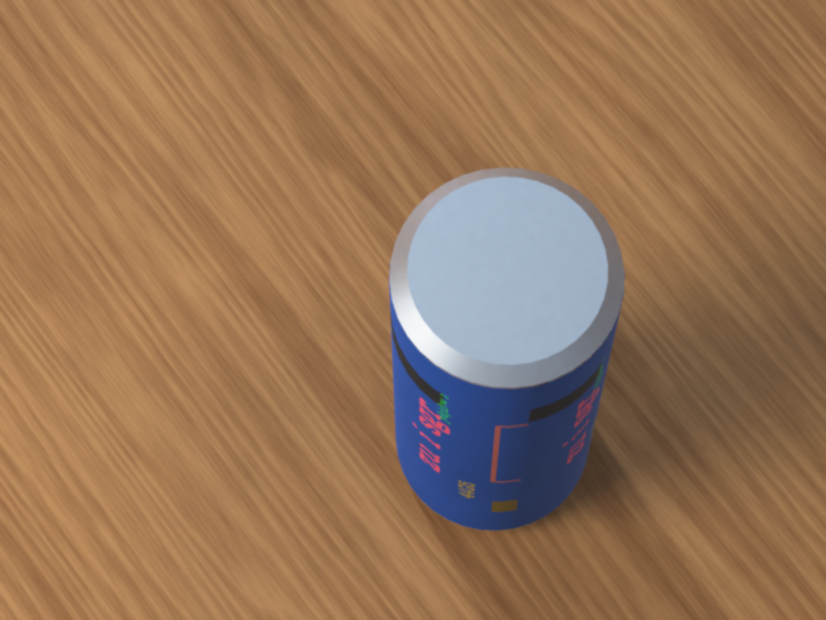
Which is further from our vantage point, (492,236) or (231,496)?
(231,496)

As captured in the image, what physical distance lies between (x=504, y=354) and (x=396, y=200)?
165 millimetres

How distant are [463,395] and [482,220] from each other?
40 mm

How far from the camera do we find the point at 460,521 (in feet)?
2.102

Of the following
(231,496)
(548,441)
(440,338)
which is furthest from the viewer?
(231,496)

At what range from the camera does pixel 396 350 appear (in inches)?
22.03

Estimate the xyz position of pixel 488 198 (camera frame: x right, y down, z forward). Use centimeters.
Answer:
(1.7, -2.5, 53.8)

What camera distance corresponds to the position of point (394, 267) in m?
0.535

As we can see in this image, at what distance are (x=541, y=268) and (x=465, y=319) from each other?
21 mm

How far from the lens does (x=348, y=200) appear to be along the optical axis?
68.3 centimetres

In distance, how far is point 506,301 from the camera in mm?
529

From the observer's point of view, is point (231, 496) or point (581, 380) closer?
point (581, 380)

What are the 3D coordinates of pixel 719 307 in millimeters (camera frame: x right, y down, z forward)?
(86, -1, 671)

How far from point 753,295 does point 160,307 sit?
0.551 feet

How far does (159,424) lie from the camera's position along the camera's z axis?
66.0 centimetres

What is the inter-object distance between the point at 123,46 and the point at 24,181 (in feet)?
0.166

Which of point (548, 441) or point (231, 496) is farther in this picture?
point (231, 496)

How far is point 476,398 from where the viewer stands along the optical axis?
0.537 metres

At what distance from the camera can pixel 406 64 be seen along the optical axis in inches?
27.44

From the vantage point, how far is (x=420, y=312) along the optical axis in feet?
1.734

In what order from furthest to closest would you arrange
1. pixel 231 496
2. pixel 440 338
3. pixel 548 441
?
pixel 231 496
pixel 548 441
pixel 440 338

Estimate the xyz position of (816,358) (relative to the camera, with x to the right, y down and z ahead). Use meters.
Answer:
(0.113, 0.013, 0.666)
